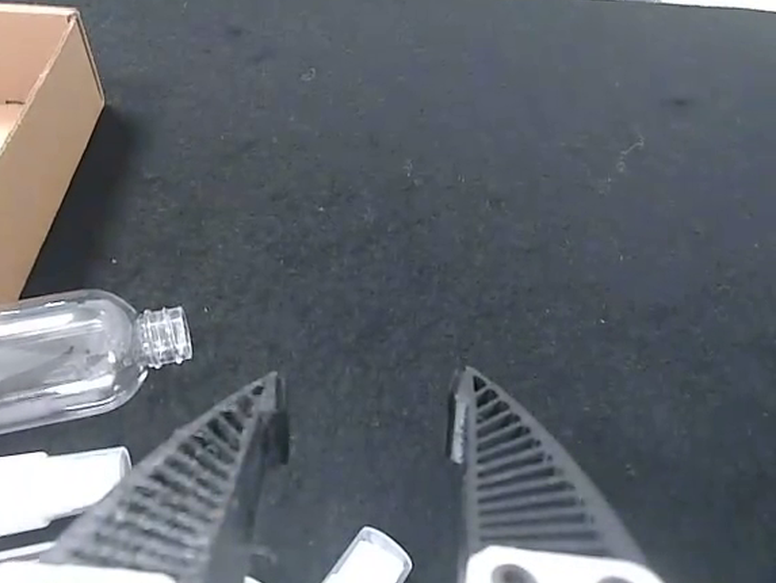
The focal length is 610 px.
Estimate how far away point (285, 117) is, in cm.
30.2
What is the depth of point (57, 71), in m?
0.263
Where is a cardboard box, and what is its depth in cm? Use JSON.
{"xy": [7, 101], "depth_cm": 30.1}
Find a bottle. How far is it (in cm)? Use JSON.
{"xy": [34, 362], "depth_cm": 18.8}
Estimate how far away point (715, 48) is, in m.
0.335
